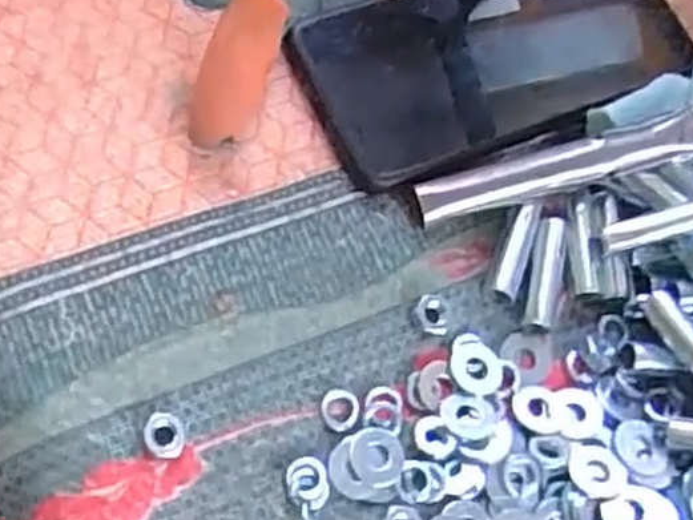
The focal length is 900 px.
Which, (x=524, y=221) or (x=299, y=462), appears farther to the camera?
(x=524, y=221)

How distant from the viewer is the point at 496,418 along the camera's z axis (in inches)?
12.50

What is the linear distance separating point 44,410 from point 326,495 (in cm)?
9.4

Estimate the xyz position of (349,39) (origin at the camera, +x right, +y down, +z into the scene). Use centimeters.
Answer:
(0.1, -8.6, 35.0)

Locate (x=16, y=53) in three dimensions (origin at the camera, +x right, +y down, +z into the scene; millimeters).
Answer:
(-125, -78, 326)

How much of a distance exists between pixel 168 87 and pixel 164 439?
0.428ft

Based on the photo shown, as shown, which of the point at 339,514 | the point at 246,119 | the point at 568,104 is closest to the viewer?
the point at 339,514

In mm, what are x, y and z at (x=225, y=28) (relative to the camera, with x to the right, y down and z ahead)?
(-45, -87, 332)

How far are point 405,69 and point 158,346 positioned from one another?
142mm

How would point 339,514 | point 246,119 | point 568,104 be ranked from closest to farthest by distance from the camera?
point 339,514 < point 246,119 < point 568,104

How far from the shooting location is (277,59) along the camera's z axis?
34.5 cm

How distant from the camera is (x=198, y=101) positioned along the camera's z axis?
324mm

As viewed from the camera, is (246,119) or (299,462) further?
(246,119)

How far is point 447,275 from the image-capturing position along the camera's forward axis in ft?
1.098

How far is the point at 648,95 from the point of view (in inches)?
14.24

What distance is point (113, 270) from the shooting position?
301 mm

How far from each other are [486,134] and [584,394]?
10.1 centimetres

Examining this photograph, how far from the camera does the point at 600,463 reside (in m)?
0.318

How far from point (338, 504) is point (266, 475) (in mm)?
25

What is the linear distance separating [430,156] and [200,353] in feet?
0.374

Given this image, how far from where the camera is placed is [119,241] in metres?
0.305

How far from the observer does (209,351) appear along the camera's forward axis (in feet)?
0.993

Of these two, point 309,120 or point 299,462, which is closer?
point 299,462
